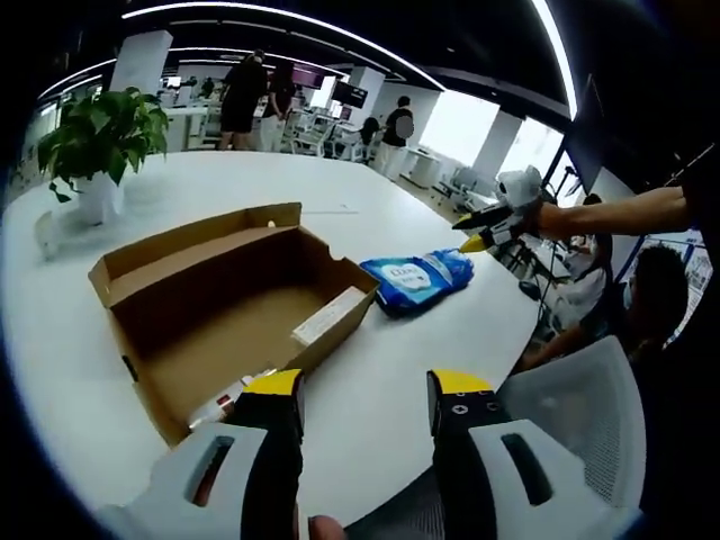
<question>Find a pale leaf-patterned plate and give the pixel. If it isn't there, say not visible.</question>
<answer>not visible</answer>
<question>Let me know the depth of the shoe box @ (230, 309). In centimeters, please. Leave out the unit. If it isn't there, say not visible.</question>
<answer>28.0</answer>
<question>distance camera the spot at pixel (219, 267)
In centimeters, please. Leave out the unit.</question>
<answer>24.6</answer>
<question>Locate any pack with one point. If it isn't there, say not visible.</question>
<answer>(419, 280)</answer>
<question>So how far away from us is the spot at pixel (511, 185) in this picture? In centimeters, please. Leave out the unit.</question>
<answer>33.4</answer>
